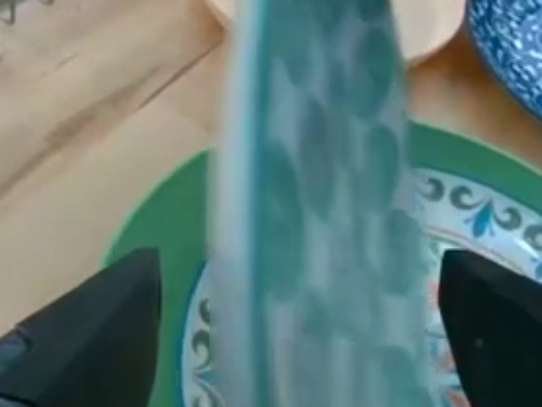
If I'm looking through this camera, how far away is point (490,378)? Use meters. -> roughly 0.092 m
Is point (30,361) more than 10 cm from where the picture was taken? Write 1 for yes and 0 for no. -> 0
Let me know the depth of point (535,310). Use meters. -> roughly 0.083 m
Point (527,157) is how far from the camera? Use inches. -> roughly 14.9 in
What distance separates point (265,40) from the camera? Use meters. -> roughly 0.122 m
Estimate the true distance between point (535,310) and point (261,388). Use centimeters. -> roughly 4.2 cm
